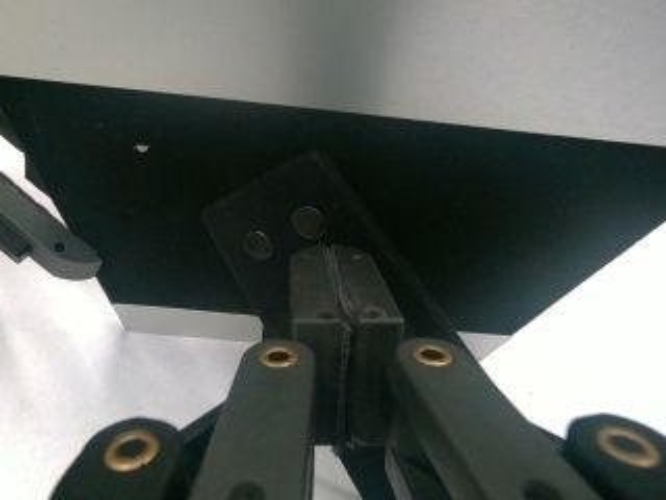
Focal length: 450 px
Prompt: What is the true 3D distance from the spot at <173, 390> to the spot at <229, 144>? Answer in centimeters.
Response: 11.3 centimeters

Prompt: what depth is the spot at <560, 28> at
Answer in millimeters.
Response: 79 millimeters

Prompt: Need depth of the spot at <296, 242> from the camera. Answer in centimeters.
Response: 9.5 centimeters

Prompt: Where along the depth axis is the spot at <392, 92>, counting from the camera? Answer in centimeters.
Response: 8.9 centimeters

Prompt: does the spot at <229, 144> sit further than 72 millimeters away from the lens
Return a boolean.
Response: true

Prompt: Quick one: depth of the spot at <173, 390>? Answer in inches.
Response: 6.7 inches

